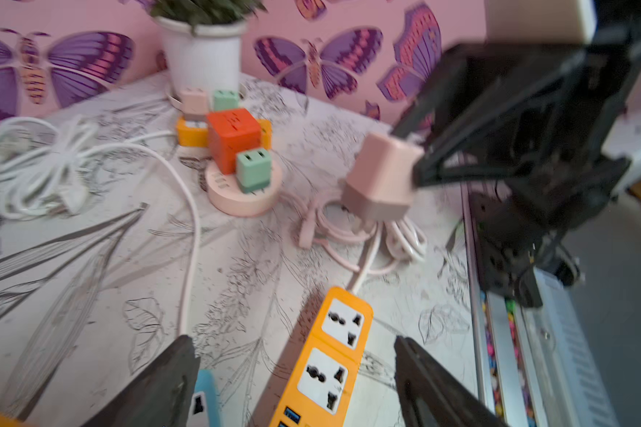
left/right + up/down from the tool axis to the orange power strip seen at [330, 360]
(1) left by 2.8 centimeters and down by 10.8 centimeters (2) right by 2.8 centimeters and down by 10.8 centimeters (3) right by 2.8 centimeters and up by 10.8 centimeters (4) left by 2.8 centimeters and up by 10.8 centimeters
Answer: (2)
How far must the end effector move forward until its tips are level with the orange power strip seen at [330, 360]?
(1) 6.7 centimeters (2) 0.8 centimeters (3) 1.7 centimeters (4) 3.4 centimeters
Answer: (1)
